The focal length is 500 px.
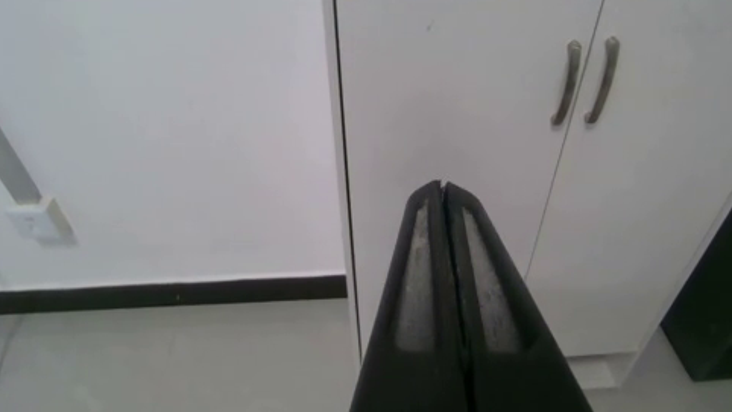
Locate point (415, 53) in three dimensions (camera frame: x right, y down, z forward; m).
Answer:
(0.043, -0.131, 0.434)

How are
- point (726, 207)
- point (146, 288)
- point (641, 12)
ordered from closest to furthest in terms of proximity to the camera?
point (641, 12) → point (726, 207) → point (146, 288)

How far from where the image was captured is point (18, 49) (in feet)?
2.323

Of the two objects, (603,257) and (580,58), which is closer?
(580,58)

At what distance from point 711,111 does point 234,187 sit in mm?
691

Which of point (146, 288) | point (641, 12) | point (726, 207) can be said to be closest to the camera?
point (641, 12)

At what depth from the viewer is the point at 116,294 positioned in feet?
3.360

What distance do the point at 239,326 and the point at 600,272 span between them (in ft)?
2.251

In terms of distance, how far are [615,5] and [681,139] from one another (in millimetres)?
184

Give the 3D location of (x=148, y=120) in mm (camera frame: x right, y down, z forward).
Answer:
(-326, -128, 779)

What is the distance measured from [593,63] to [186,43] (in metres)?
0.526

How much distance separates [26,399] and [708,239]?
3.725ft

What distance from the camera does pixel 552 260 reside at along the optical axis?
0.632 m

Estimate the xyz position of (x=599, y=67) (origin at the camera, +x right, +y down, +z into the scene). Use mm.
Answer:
(217, -129, 453)

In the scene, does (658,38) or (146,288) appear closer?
(658,38)

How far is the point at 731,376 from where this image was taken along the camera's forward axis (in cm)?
87.7

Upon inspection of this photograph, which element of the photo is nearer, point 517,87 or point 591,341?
point 517,87

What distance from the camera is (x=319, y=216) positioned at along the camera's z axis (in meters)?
0.915

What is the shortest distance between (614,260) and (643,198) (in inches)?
4.31

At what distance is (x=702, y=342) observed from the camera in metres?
0.829

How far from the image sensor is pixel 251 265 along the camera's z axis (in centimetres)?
99.1

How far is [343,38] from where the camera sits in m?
0.420

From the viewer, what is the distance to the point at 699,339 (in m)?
0.838
